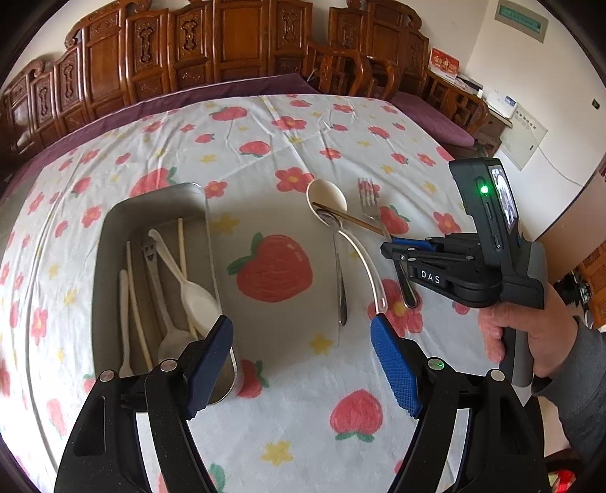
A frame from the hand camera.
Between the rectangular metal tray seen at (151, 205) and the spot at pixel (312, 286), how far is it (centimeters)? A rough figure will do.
Close to 20 centimeters.
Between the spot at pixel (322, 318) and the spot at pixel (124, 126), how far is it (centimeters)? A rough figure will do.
Close to 62 centimeters.
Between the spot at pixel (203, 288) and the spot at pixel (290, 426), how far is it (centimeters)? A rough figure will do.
Close to 14 centimeters.
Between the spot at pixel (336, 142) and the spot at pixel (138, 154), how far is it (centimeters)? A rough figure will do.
Close to 37 centimeters.
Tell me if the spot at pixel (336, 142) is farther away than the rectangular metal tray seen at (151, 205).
yep
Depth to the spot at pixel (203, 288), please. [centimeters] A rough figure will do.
Its depth is about 20 centimeters.
